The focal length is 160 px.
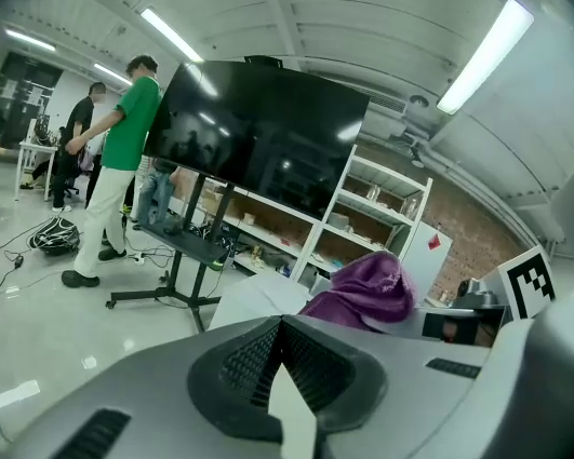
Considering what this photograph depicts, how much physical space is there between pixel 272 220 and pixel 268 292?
159.9 cm

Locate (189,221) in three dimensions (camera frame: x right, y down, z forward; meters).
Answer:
(-0.637, -0.055, 0.971)

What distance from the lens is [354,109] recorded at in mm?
699

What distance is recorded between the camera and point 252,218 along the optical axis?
2243mm

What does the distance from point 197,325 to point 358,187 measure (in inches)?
97.87

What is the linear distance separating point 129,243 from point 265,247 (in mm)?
1918

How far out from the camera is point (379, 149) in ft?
7.434

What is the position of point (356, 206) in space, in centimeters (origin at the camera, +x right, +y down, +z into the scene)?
(95.3, -31.7, 216.9)

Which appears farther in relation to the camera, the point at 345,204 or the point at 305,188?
the point at 345,204

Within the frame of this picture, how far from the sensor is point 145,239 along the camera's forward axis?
1691 millimetres

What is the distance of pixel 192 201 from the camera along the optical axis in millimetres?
942

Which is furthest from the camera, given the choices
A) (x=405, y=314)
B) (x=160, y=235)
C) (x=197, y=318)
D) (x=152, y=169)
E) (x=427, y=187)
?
(x=152, y=169)

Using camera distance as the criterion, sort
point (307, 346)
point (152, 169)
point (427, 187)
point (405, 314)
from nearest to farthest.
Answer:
point (307, 346), point (405, 314), point (427, 187), point (152, 169)

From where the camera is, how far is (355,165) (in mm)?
1886

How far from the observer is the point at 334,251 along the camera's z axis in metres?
2.368

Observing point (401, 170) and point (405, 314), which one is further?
point (401, 170)

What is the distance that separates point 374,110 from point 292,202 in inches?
77.10

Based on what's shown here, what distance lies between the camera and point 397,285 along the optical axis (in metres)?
0.112

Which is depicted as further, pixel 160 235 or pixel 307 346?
pixel 160 235

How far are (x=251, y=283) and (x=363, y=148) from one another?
252.0 centimetres

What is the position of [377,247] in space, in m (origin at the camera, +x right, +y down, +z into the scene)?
(0.997, 0.194, 1.670)

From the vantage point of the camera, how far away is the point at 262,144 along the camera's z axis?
768 millimetres

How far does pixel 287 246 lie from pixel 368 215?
129.4 cm
